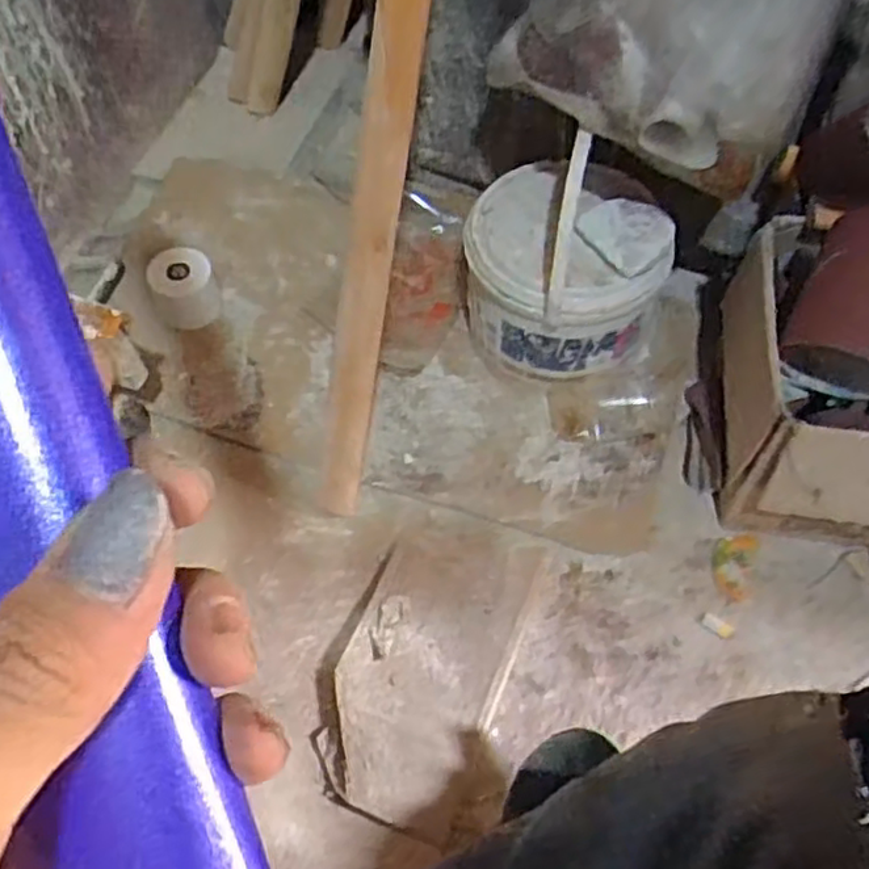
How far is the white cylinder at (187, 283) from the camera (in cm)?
81.3
